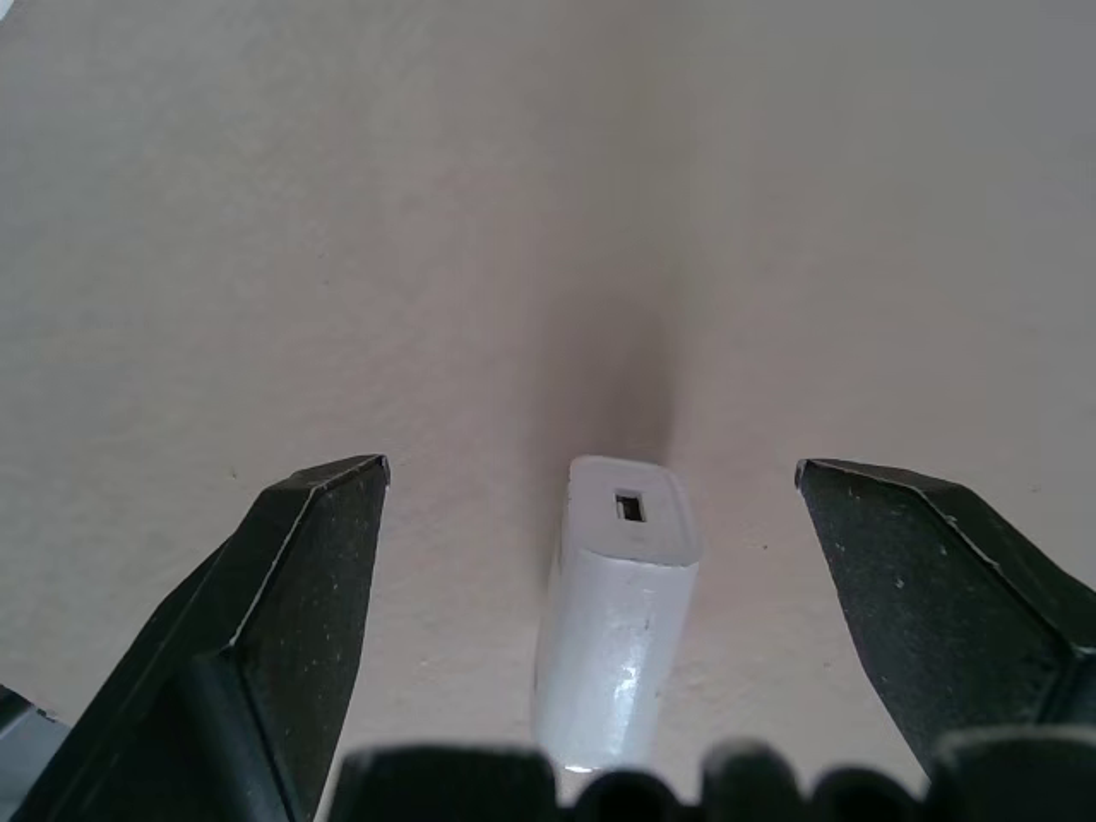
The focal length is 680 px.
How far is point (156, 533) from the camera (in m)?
0.149
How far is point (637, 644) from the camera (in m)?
0.110
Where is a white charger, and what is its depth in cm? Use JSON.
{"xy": [629, 543], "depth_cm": 10.8}
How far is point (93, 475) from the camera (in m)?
0.144
